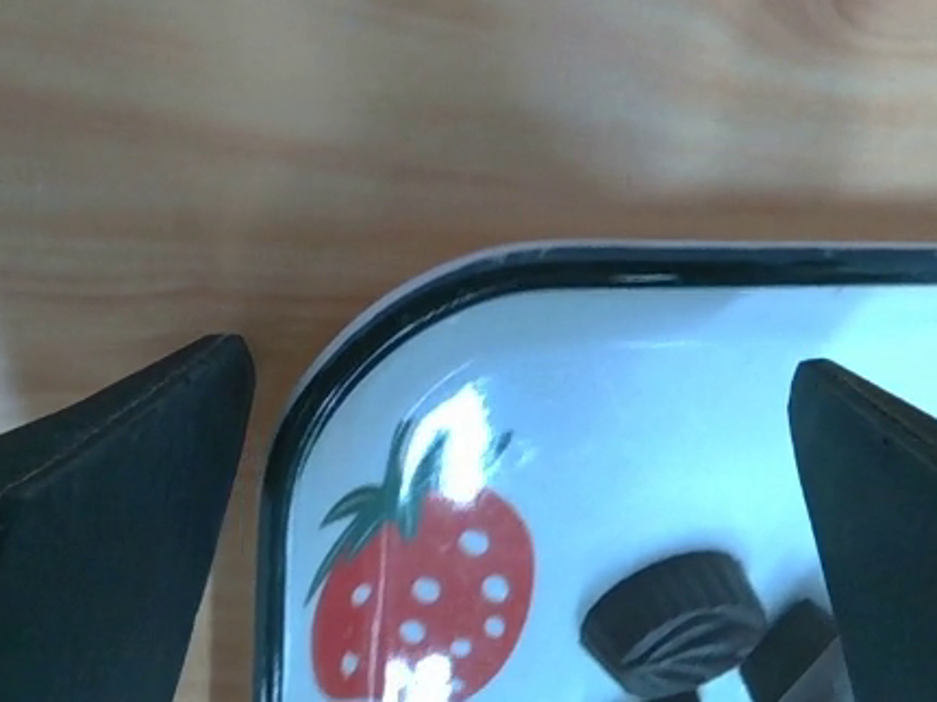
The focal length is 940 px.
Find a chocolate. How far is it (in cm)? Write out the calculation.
Location: (675, 627)
Edge pixels: (600, 662), (751, 586)
Span in pixels = √((751 − 600)² + (662 − 586)²) = 169 px
Real span ≈ 3.4 cm
Depth = focal length × real span / span in pixels = 940 × 3.4 / 169 = 18.9 cm
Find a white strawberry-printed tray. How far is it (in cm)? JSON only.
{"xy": [540, 446], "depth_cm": 17.1}
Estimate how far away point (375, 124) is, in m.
0.147
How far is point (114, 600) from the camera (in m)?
0.102
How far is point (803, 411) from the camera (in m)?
0.142
